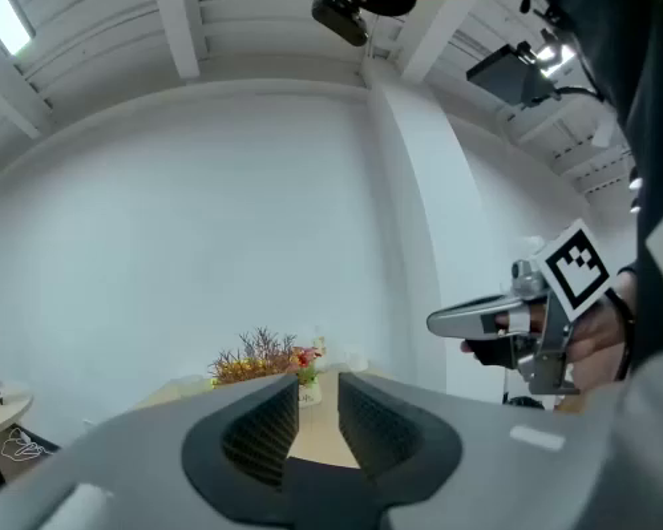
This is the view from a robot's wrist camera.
[request] Depth-wise, the spot at pixel (351,225) or the spot at pixel (439,286): which comes first?
[reply] spot at pixel (439,286)
[request] Could you tell me how far apart the spot at pixel (447,302) and the spot at pixel (351,225) really are in meters?
[reply] 0.653
[request] Find the depth of the spot at pixel (367,346). (in meters)
[reply] 1.006
[request] Compute the norm of the vector from the spot at pixel (296,153) to the spot at pixel (439,286). (in meters)
[reply] 1.107
[request] From this vantage point, how far off is the spot at pixel (296,153) in meters?
[reply] 1.149
